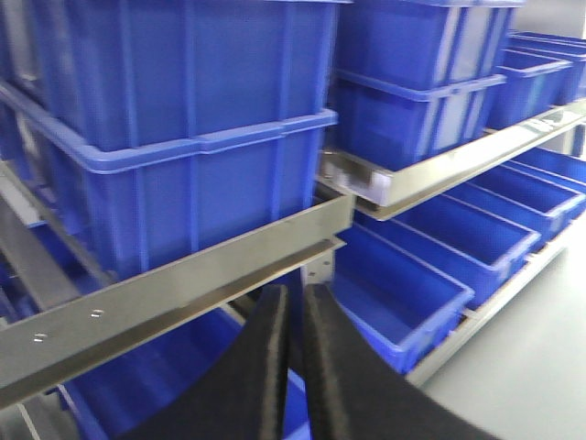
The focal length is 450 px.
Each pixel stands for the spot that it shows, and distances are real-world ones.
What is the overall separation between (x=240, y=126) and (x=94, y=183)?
18.2 centimetres

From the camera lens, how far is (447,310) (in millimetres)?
1144

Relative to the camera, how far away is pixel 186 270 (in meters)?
0.58

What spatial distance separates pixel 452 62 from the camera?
2.765 feet

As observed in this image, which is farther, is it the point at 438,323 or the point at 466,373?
the point at 466,373

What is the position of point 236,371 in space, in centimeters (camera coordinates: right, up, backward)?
(-0.9, -2.8, -7.6)

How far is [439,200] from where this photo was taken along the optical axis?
1749 mm

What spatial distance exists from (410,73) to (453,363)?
1.08 metres

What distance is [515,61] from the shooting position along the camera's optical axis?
1.33 m

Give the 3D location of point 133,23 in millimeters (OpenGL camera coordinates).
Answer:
(-147, 170, -423)

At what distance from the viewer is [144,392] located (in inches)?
40.26

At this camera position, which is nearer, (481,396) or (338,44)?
(338,44)

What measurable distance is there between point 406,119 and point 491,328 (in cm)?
115.7

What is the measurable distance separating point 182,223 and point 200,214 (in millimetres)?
26

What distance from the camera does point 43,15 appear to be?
458 mm

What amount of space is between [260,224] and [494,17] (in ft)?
2.09

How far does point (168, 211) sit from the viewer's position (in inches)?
21.03

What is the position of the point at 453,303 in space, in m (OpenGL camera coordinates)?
(0.417, -0.252, -1.169)

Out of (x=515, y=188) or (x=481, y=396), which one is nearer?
(x=481, y=396)

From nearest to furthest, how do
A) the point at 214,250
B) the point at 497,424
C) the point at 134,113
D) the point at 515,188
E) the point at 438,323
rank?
1. the point at 134,113
2. the point at 214,250
3. the point at 438,323
4. the point at 497,424
5. the point at 515,188

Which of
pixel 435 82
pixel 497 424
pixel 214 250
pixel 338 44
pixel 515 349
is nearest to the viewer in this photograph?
pixel 214 250

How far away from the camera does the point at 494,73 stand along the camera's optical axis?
1001 millimetres

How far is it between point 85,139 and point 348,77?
586 millimetres
